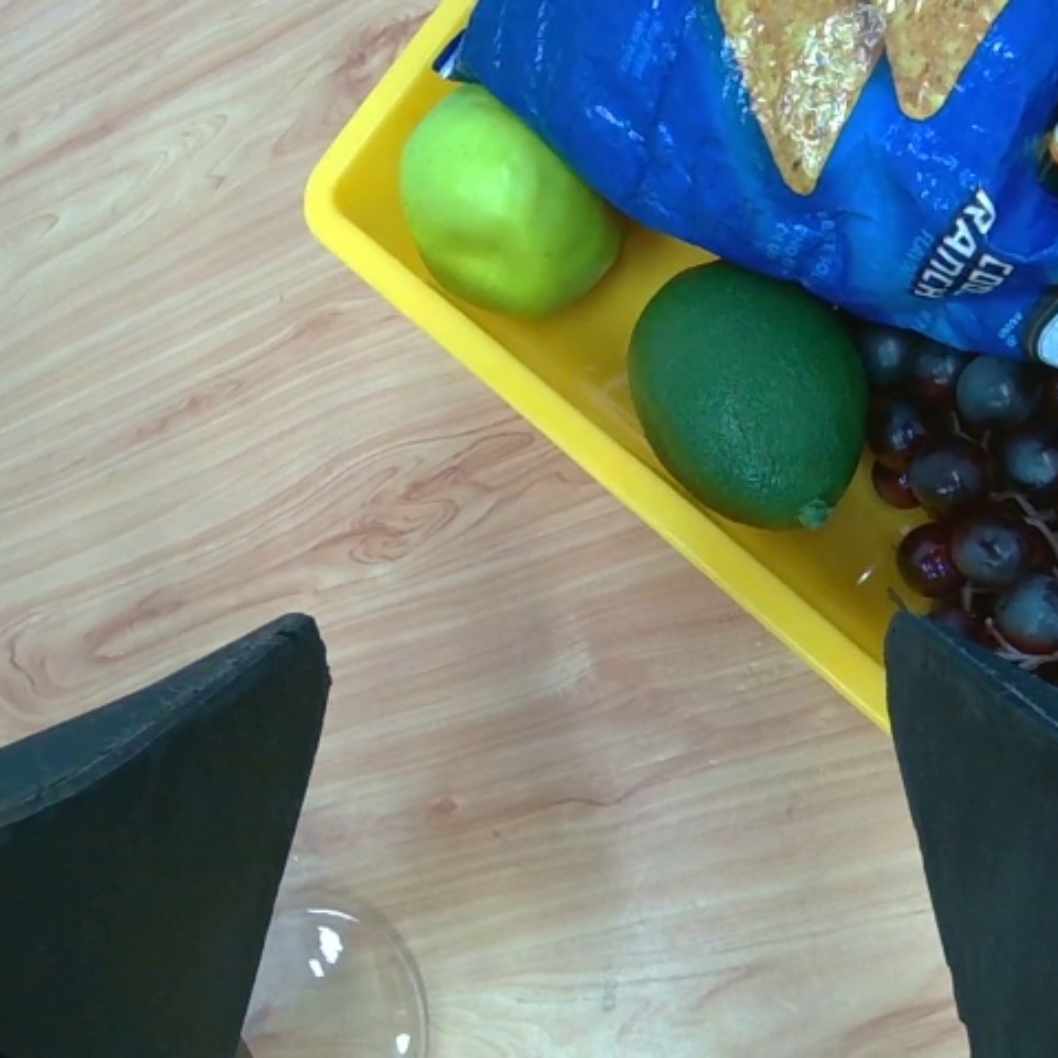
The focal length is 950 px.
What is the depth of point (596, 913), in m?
0.31
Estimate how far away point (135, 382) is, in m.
0.40
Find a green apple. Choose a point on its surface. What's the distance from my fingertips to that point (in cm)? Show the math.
Where the fingertips would meet: at (567, 638), depth ~ 14.9 cm
Green apple: at (514, 230), depth ~ 28.0 cm
Forward = object depth - fingertip depth = 28.0 - 14.9 = 13.1 cm
Right of the fingertips ~ -2.1 cm
Down from the fingertips ~ -10.5 cm
Distance = sqrt(forward**2 + right**2 + down**2) = sqrt(13.1**2 + (-2.1)**2 + (-10.5)**2) = 16.9 cm
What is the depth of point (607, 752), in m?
0.32
